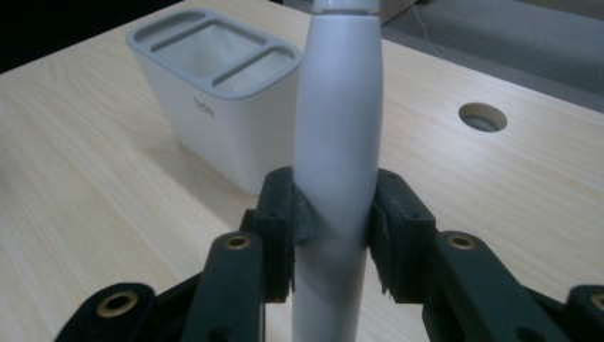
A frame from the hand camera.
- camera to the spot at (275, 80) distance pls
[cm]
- approx. 19.9 cm
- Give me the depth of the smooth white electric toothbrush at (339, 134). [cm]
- approx. 8.2 cm
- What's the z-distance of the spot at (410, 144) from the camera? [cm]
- approx. 31.7 cm
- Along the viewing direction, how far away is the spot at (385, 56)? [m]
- approx. 0.421 m
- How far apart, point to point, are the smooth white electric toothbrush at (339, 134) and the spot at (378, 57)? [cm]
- approx. 2.3 cm
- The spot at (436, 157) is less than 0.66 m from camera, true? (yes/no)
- yes
